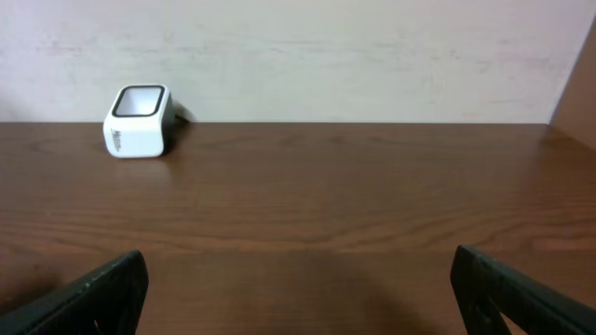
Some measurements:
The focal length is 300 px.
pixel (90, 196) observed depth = 39.5 cm
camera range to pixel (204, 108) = 59.1 cm
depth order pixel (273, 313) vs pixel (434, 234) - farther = pixel (434, 234)
